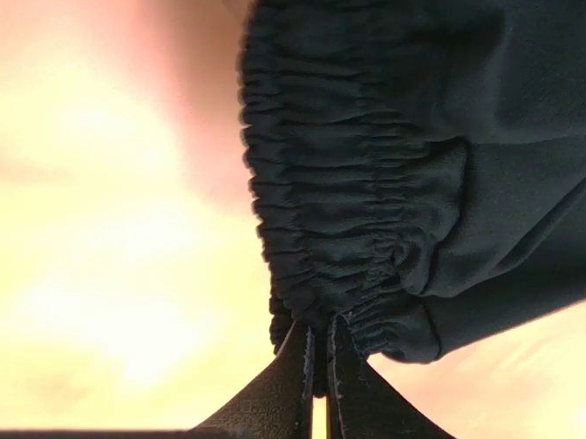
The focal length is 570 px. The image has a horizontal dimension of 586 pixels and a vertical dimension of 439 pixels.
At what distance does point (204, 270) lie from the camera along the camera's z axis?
0.223m

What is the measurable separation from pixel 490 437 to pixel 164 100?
0.794ft

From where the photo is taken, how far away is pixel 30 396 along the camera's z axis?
244 mm

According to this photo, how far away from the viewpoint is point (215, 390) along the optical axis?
0.838 feet

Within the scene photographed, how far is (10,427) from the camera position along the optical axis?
251 mm

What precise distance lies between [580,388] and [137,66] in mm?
264

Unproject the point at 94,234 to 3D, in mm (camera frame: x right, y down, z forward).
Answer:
(-72, 6, 210)

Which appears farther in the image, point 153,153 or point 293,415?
point 153,153

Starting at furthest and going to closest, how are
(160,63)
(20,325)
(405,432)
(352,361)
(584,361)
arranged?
1. (584,361)
2. (20,325)
3. (160,63)
4. (352,361)
5. (405,432)

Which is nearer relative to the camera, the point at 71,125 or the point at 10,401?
the point at 71,125

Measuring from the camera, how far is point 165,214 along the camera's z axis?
0.209m

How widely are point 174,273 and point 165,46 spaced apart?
0.279 ft

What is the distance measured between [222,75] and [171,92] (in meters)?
0.018

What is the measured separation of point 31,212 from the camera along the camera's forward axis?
20.2cm

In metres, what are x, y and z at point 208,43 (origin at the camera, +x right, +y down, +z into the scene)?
(-0.026, -0.055, 0.182)

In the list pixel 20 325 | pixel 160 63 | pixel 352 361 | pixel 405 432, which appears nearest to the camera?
pixel 405 432

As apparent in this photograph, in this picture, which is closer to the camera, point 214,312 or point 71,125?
point 71,125

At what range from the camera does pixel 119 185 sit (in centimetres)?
20.1

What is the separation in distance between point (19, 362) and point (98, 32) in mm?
139

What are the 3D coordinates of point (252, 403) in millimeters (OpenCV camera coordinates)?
(-6, 28, 86)

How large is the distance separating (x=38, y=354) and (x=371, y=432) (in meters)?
0.198

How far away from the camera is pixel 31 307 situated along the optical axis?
0.222m

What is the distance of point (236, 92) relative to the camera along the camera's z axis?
0.191 meters
